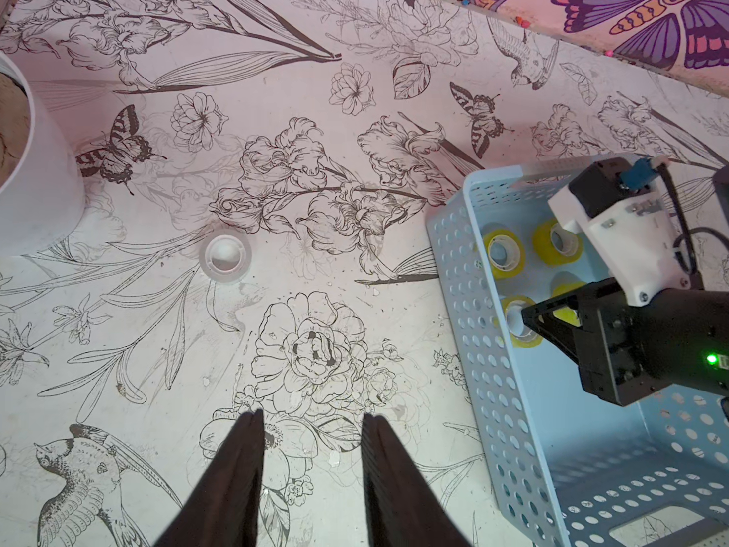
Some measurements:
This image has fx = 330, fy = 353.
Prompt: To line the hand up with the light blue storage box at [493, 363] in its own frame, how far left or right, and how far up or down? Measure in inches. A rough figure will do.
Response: Right by 6 in, down by 5 in

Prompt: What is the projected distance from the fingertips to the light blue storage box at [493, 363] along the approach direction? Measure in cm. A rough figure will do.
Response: 14 cm

